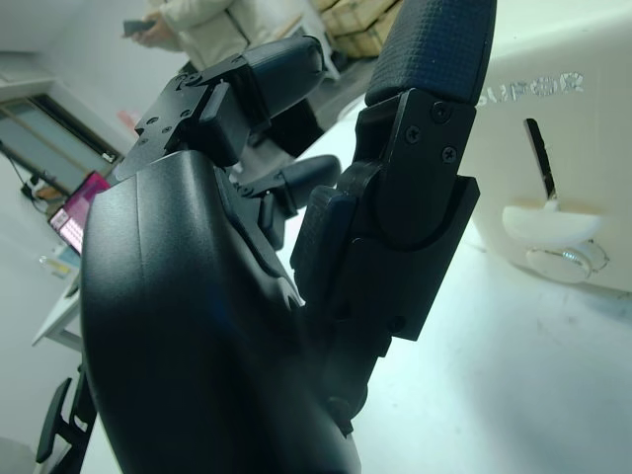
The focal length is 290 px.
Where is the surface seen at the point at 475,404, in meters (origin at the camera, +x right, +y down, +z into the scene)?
(0.091, 0.096, 0.159)

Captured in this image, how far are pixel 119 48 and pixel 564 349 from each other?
3485 mm

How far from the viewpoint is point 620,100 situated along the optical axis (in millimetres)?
79

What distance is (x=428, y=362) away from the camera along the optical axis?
18.8 cm

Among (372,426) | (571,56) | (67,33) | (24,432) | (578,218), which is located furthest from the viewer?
(67,33)

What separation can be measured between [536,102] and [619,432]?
14.3 centimetres

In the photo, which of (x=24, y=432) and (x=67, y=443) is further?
(x=24, y=432)

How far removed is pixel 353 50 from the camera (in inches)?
90.12

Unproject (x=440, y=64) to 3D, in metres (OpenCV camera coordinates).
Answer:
(0.030, -0.037, 0.066)

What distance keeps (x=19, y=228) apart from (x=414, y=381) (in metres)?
2.616

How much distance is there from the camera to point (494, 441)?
0.145 meters

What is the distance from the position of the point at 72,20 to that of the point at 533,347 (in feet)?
11.948

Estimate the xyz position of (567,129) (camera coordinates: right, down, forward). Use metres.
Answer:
(0.085, -0.033, 0.095)

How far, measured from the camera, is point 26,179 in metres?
2.027

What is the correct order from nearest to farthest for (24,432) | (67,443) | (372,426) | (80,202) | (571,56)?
1. (571,56)
2. (372,426)
3. (67,443)
4. (80,202)
5. (24,432)

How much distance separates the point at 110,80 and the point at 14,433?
2832mm

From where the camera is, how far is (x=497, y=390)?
0.157 metres

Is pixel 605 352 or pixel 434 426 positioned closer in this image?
pixel 605 352

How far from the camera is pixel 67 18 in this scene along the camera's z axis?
2.401 meters

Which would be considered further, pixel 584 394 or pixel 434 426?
pixel 434 426

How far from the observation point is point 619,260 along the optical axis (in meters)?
0.125

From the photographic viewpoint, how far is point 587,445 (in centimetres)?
12.2

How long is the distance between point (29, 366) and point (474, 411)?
240.4cm
